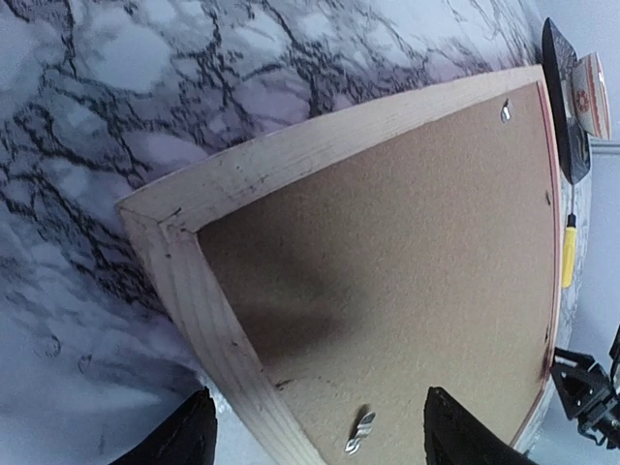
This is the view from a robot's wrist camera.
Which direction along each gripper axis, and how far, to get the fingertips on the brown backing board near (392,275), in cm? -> right by 3.0 cm, up by 2.0 cm, forward by 4.9 cm
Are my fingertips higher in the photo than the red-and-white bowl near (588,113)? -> no
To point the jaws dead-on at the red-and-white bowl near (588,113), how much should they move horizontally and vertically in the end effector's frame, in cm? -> right by 31.4 cm, up by 10.8 cm
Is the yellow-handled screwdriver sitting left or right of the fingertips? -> right
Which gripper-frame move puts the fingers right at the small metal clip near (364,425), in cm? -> right by 2.1 cm, down by 4.4 cm, forward by 2.2 cm
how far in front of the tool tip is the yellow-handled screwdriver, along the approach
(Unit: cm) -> 25.0 cm
